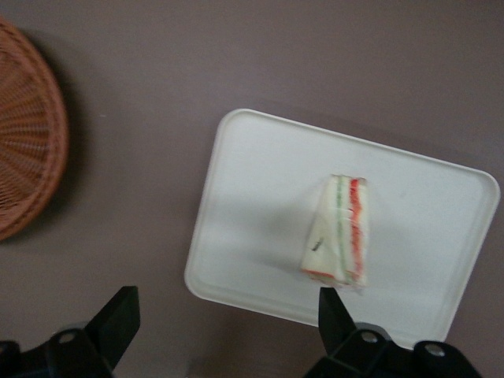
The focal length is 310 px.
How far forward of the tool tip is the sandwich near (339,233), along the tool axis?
19.1 centimeters
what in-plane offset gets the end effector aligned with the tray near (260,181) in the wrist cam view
Right by 2.2 centimeters; up by 2.6 centimeters
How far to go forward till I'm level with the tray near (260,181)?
25.4 centimeters
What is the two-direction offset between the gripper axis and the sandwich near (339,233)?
Right by 11.3 centimeters; down by 2.7 centimeters
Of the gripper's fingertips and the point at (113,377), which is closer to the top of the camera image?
The gripper's fingertips
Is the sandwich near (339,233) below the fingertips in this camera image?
No
